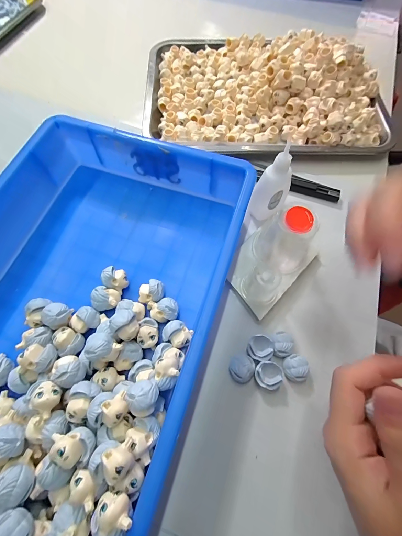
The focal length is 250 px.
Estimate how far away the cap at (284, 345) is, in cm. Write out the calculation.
Endpoints: (283, 331), (283, 358)
True span ≈ 2.7 cm
Span in the image = 358 - 331 = 27 px
Distance from the camera = focal length · true span / span in the image = 250 · 2.7 / 27 = 25.0 cm
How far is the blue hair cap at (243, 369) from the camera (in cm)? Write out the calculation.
Endpoints: (242, 353), (242, 384)
True span ≈ 2.9 cm
Span in the image = 384 - 353 = 31 px
Distance from the camera = focal length · true span / span in the image = 250 · 2.9 / 31 = 23.4 cm
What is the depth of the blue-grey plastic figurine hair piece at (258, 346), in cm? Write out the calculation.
Endpoints: (246, 348), (274, 348)
True span ≈ 2.7 cm
Span in the image = 274 - 246 = 28 px
Distance from the camera = focal length · true span / span in the image = 250 · 2.7 / 28 = 24.1 cm
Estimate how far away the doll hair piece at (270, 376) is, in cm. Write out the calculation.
Endpoints: (269, 360), (269, 390)
True span ≈ 2.8 cm
Span in the image = 390 - 360 = 30 px
Distance from the camera = focal length · true span / span in the image = 250 · 2.8 / 30 = 23.3 cm
